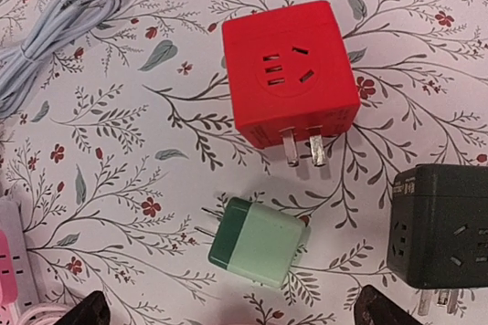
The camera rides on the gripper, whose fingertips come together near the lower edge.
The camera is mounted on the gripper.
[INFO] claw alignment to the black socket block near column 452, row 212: Right by 0.10 m / up by 0.02 m
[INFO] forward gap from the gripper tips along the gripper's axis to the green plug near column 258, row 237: 0.06 m
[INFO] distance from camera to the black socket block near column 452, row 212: 0.11 m
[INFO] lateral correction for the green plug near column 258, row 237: Right
